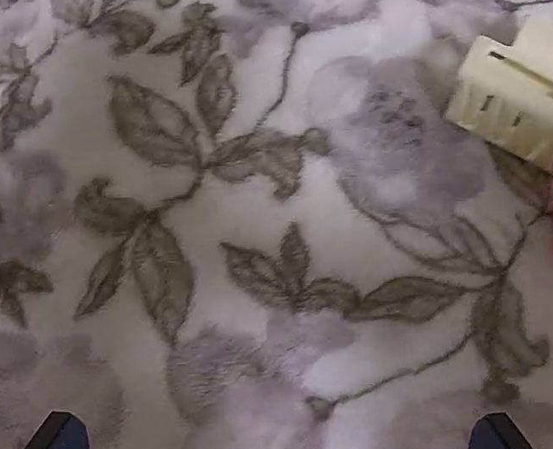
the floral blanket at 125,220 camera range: 0.185 m.
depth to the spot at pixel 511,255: 0.173 m.
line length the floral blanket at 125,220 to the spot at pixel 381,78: 0.114 m.
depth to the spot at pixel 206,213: 0.184 m.
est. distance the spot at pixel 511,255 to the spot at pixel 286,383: 0.091 m.
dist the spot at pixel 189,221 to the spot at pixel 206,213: 0.007 m.
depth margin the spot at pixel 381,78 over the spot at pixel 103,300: 0.029 m.
